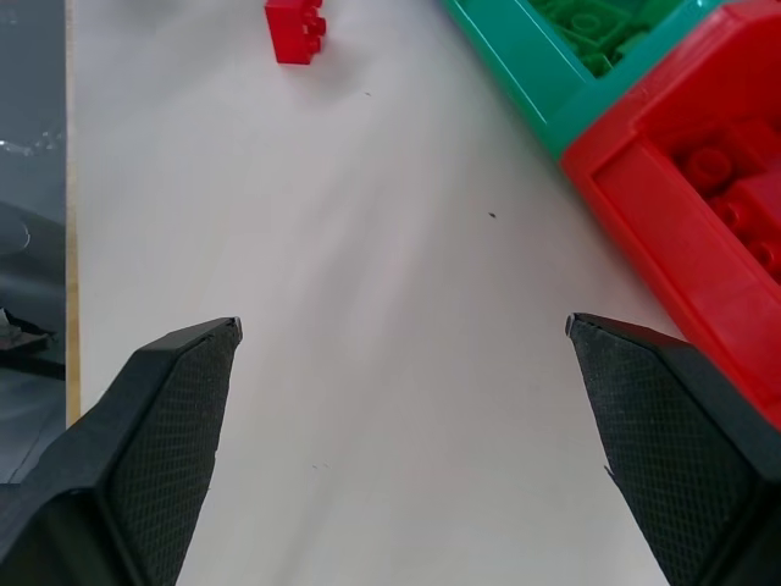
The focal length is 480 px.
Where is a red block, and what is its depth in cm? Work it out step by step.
Position in the image: (297, 27)
Opposite edges: (271, 32), (325, 32)
Apparent span = 325 - 271 = 54 px
Physical span ≈ 3.0 cm
Depth = focal length · physical span / apparent span = 480 · 3.0 / 54 = 26.7 cm
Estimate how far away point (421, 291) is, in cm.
19.9
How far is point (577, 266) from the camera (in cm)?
19.7
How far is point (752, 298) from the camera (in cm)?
15.3
